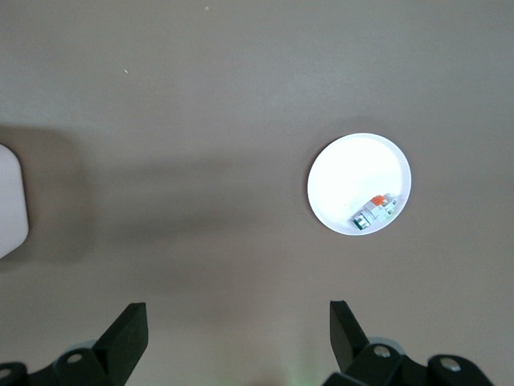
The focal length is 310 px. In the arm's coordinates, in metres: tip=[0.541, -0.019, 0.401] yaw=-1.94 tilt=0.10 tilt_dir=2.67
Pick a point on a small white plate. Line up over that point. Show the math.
Small white plate: pixel (361, 166)
Spot straight below the gripper: (252, 178)
Error right in the image ~ 0.194 m
Error up in the image ~ 0.018 m
Image right, in the arm's axes = (cos(yaw), sin(yaw)) = (cos(-1.94), sin(-1.94)) = (-0.361, -0.933)
Image up, in the arm's axes = (-sin(yaw), cos(yaw)) = (0.933, -0.361)
Move = error right * image right + error up * image up = 0.194 * (-0.361, -0.933) + 0.018 * (0.933, -0.361) = (-0.053, -0.188) m
New position = tip + move = (0.541, -0.019) + (-0.053, -0.188) = (0.488, -0.207) m
Distance to move = sqrt((-0.053)**2 + (-0.188)**2) = 0.195 m
Lined up to begin with (within 0.02 m)? 0.195 >= 0.02, so no
